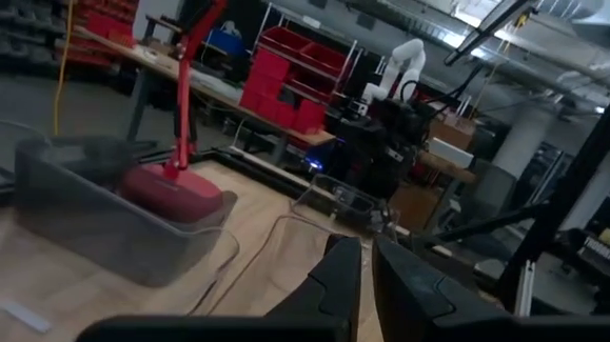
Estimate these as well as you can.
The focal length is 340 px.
If the gripper moves 400 mm in the direction it points, is it still short of the dark grey basket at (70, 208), or not? Answer yes or no.

no

does the tool need to go right to center on the dark grey basket
Answer yes or no.

no

